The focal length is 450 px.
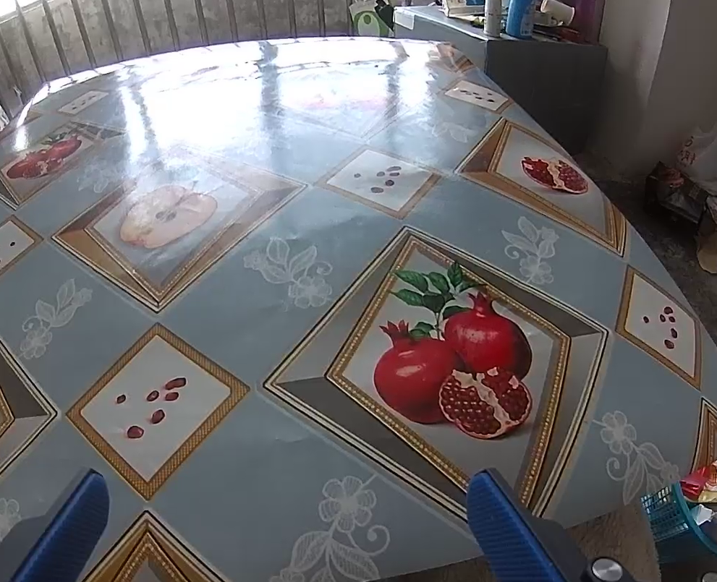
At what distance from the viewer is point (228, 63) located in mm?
497

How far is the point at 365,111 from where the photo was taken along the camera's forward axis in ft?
1.258

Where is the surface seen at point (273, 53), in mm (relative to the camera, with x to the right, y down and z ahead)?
(-96, -311, 514)

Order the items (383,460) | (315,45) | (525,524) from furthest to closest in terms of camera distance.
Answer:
(315,45)
(383,460)
(525,524)

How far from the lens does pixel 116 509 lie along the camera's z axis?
0.147 m

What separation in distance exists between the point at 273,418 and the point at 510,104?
0.403 metres

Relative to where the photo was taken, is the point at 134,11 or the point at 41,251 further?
the point at 134,11

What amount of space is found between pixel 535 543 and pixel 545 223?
24.7 centimetres

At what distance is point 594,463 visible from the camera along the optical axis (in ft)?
0.565

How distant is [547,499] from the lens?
161mm

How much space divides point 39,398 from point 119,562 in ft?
0.328

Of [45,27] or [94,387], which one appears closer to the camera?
[94,387]

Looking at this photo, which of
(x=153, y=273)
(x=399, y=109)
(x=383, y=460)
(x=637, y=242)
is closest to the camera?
(x=383, y=460)

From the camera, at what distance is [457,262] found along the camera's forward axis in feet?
0.830

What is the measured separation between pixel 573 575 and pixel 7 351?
10.91 inches

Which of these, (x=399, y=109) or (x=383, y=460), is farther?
(x=399, y=109)

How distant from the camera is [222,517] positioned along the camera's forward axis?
0.151 meters

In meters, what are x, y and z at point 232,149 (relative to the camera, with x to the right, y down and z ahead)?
(-0.097, -0.117, 0.337)

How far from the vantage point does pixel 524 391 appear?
197 mm

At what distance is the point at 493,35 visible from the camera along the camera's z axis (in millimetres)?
895

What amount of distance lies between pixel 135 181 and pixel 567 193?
1.091 ft

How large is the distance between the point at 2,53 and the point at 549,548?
272.9 cm

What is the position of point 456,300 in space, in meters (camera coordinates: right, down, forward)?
(0.052, 0.004, 0.234)
